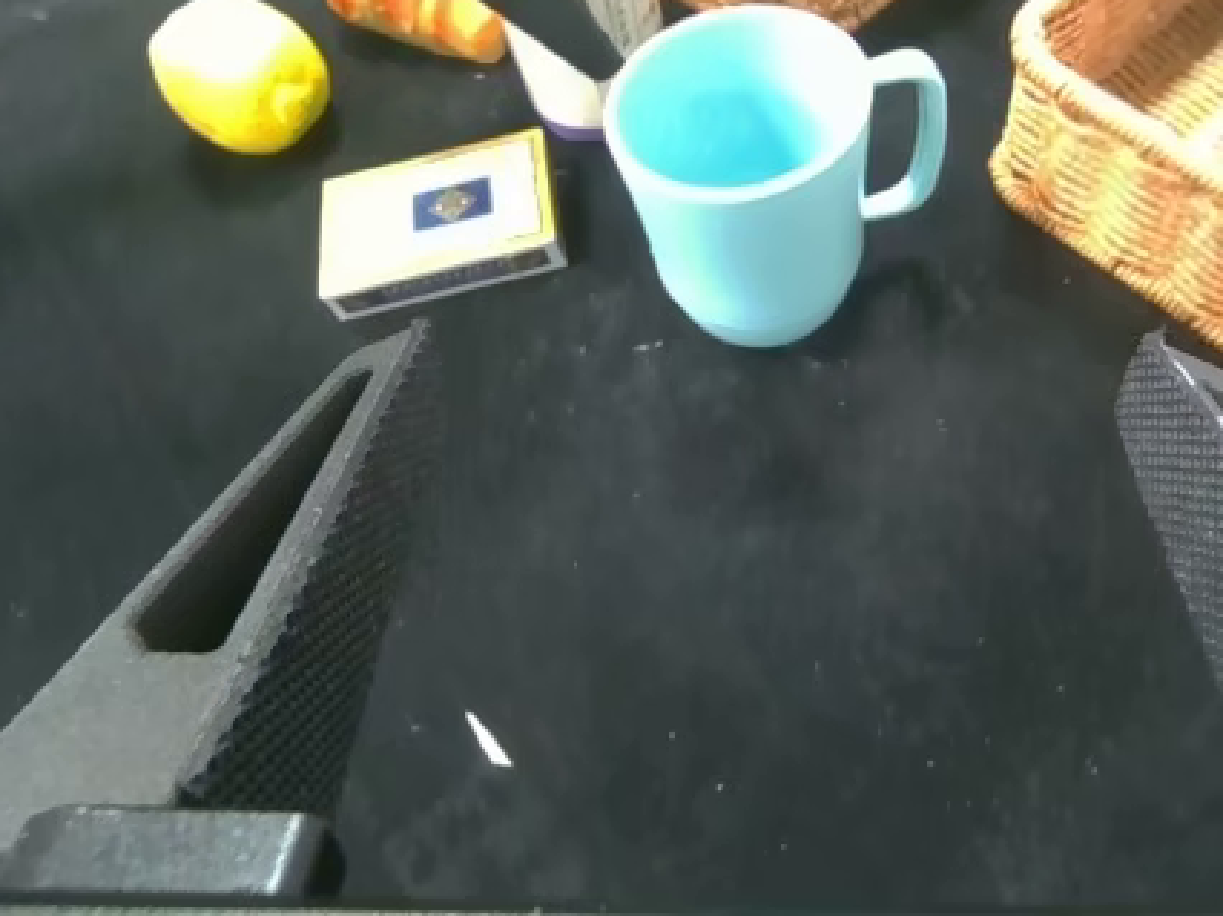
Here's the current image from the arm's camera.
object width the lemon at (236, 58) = 7.3 cm
